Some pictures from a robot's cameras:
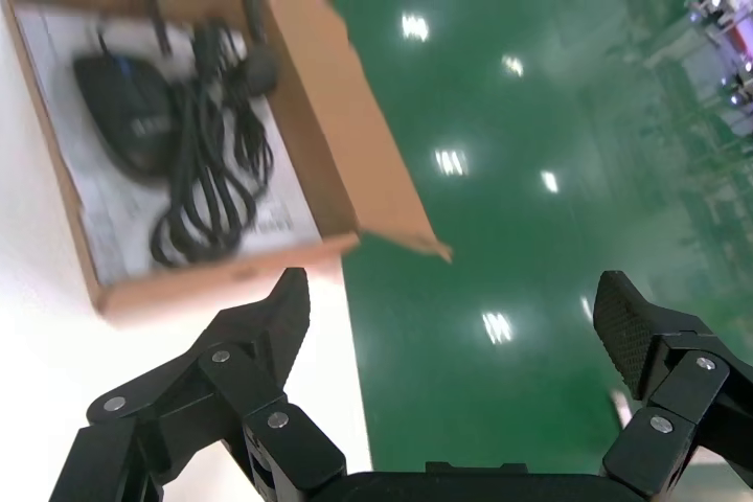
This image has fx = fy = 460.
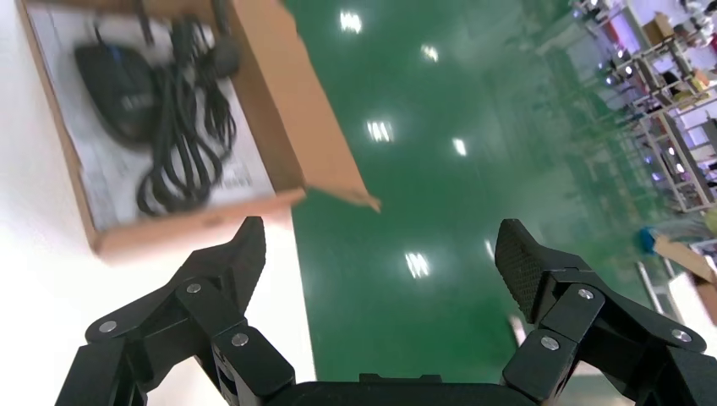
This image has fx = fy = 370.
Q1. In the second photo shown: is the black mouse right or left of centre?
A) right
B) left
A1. B

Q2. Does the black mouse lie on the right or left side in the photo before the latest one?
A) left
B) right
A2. A

